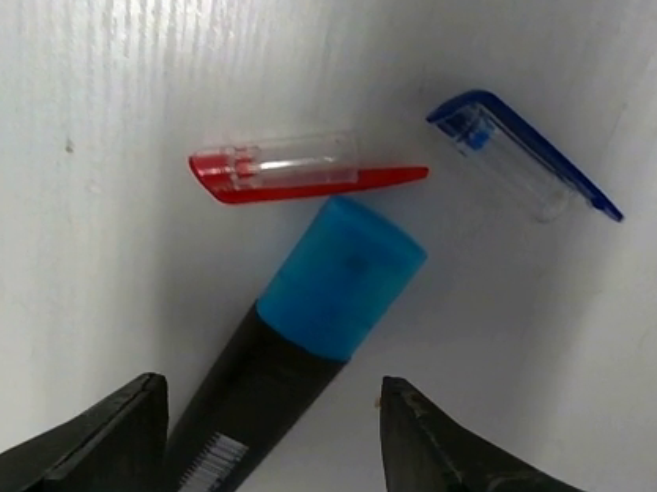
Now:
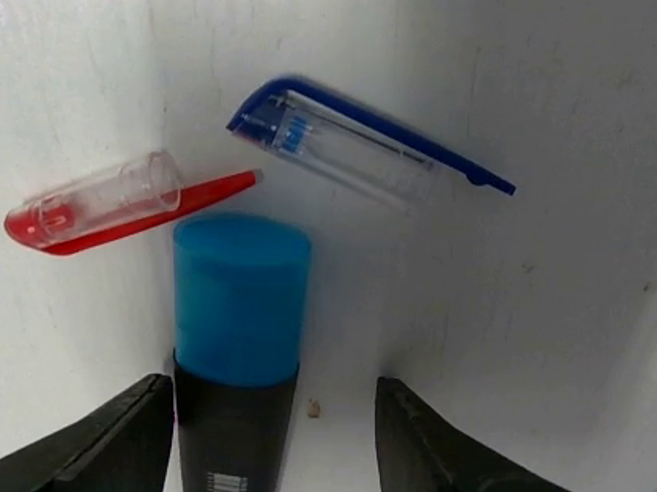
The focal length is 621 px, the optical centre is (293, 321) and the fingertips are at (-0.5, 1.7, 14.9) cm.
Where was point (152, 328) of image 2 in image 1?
[245, 284]
